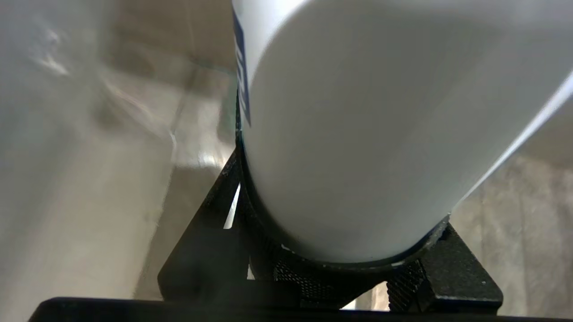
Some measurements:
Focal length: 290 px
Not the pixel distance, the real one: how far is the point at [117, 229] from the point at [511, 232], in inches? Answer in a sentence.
Between the point at [117, 229] and the point at [511, 232], the distance is 23.7 in.

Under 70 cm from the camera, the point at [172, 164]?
yes

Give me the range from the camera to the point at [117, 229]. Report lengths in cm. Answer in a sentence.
From the viewpoint of this photo, the point at [117, 229] is 33.0 cm away.

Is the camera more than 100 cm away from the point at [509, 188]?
no

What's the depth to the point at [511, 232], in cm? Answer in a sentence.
From the viewpoint of this photo, the point at [511, 232] is 48.7 cm away.

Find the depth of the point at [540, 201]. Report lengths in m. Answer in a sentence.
The z-distance from the camera to the point at [540, 201] is 0.525 m.

